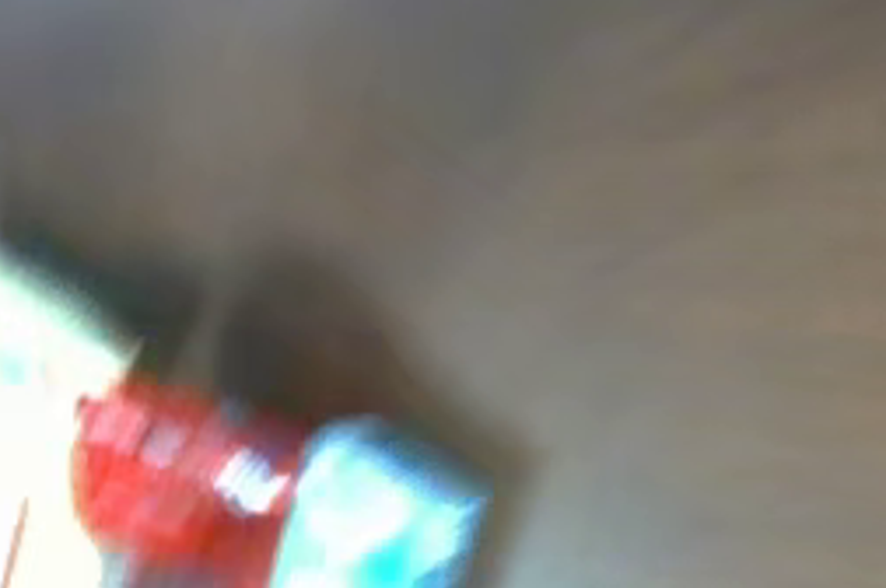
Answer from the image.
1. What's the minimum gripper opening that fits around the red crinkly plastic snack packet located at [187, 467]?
~5.6 cm.
